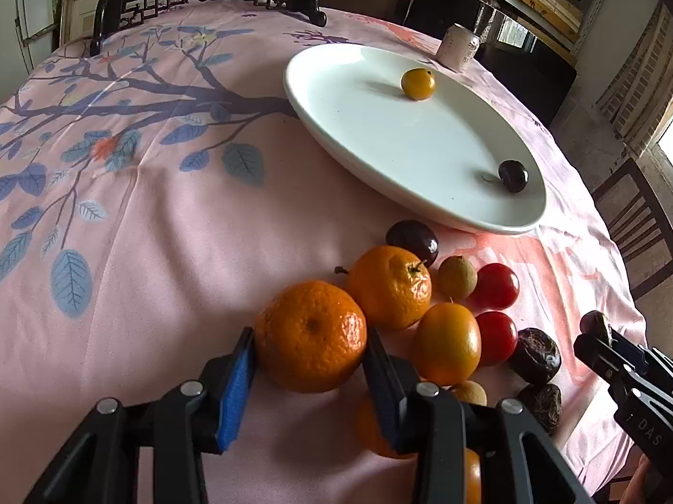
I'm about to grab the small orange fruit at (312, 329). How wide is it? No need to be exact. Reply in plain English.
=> Width-wise, the small orange fruit at (312, 329) comes in at 43 mm.
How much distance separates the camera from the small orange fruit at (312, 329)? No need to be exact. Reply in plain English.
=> The depth of the small orange fruit at (312, 329) is 101 mm.
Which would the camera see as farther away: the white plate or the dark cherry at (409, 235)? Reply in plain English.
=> Depth comparison of the white plate and the dark cherry at (409, 235): the farther is the white plate.
